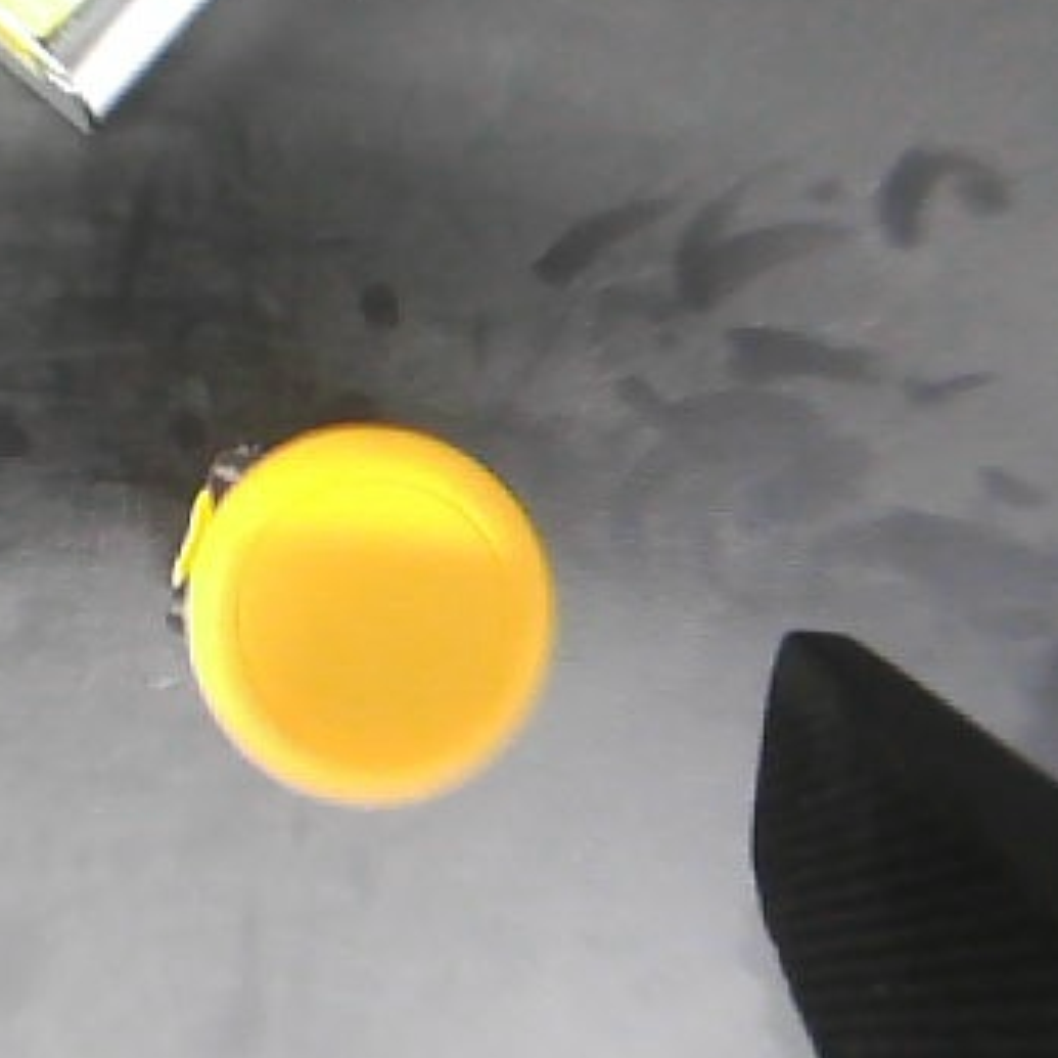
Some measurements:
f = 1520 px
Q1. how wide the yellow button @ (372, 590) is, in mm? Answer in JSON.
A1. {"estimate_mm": 39}

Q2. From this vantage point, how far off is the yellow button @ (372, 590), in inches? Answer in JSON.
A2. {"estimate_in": 6.2}

